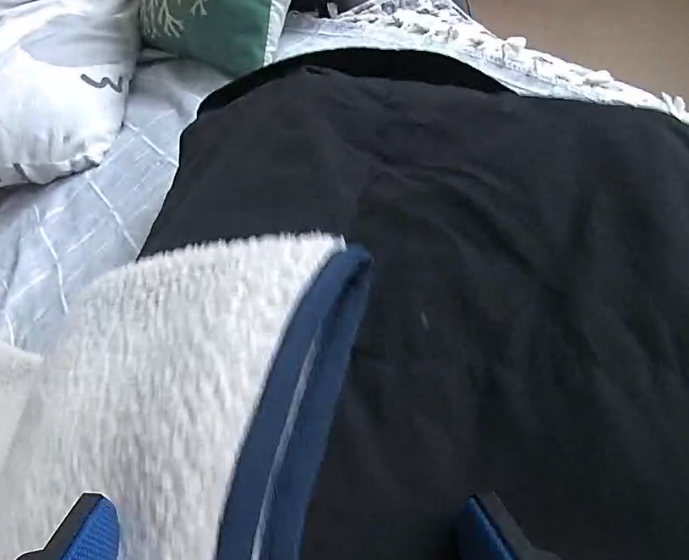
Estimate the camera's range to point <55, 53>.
The camera sees point <55, 53> at a depth of 51.3 cm.
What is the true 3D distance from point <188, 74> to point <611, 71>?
A straight line from point <188, 74> to point <611, 71> would be 84.4 cm long.
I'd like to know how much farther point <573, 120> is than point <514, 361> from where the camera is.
Along the optical axis, point <573, 120> is offset behind point <514, 361> by 4.5 cm.
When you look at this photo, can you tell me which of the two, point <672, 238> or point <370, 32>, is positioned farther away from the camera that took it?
Given point <672, 238> and point <370, 32>, the farther one from the lens is point <370, 32>.
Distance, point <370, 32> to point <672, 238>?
From point <370, 32> to point <672, 238> it is 40.7 cm.
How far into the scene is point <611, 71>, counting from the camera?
Point <611, 71> has a depth from the camera of 92.1 cm.
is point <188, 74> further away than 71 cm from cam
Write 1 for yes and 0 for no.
0
